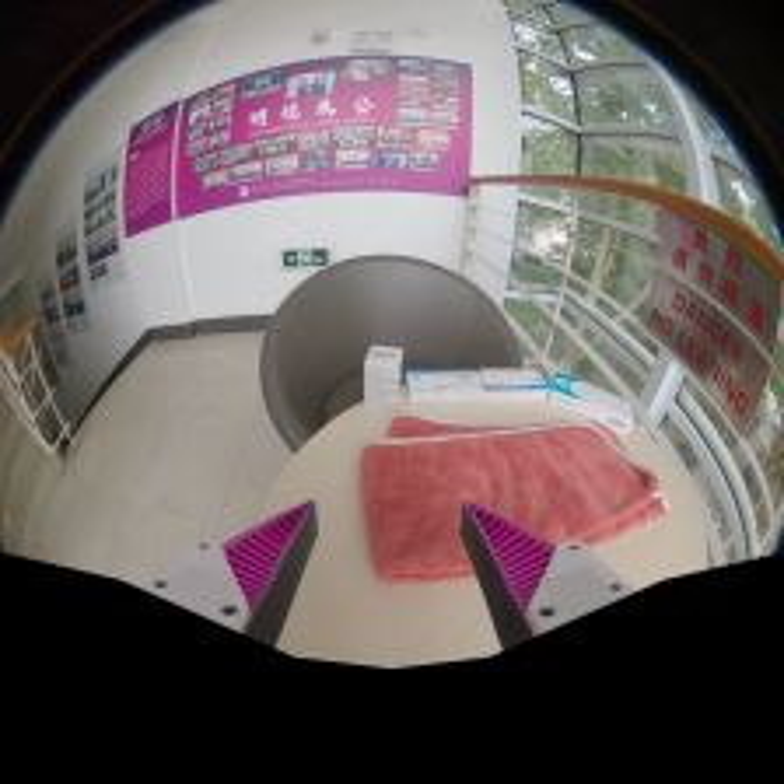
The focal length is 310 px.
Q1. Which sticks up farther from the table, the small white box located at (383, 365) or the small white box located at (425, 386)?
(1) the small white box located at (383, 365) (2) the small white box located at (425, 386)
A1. (1)

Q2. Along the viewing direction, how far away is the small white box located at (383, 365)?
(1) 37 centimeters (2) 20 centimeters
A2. (1)

